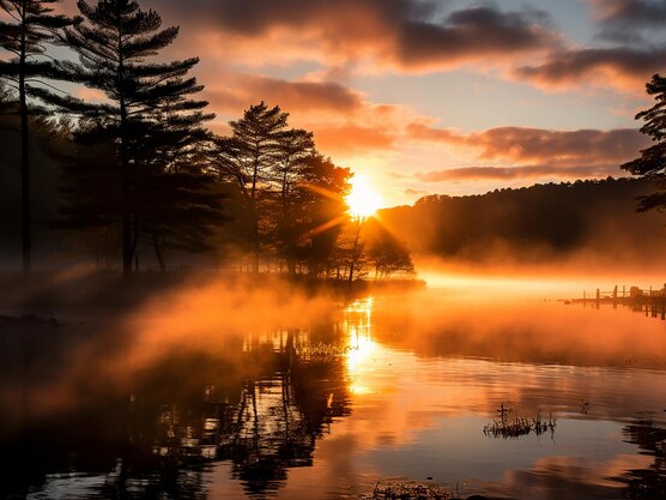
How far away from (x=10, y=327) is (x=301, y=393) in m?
22.5

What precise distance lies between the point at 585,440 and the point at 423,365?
13.8 meters

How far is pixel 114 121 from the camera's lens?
177 feet

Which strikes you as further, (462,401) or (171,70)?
(171,70)

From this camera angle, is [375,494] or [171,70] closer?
[375,494]

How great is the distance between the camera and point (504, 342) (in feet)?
136

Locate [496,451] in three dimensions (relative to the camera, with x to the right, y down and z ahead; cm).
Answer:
(363, 446, 1601)

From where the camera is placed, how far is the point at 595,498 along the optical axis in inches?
492

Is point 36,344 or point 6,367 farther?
point 36,344

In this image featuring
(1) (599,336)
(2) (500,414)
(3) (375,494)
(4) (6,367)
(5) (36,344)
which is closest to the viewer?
(3) (375,494)

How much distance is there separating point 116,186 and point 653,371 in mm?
39355

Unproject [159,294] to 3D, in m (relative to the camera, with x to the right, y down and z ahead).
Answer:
(-13.14, 3.37, 54.96)

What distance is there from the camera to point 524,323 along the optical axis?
5721cm

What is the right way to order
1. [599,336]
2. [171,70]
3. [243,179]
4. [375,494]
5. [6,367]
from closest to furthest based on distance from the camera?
[375,494]
[6,367]
[599,336]
[171,70]
[243,179]

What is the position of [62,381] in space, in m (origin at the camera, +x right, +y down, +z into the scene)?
(-8.74, 4.26, 23.43)

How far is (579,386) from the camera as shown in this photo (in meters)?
25.7

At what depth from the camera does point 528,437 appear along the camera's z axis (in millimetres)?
17469

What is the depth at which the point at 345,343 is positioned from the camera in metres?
37.9

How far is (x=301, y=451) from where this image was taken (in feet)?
51.0

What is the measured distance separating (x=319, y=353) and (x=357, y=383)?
789 cm

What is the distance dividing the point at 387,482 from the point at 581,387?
14.5 meters

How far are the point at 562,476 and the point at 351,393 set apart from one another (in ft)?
32.9

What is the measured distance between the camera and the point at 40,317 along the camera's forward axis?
4271cm
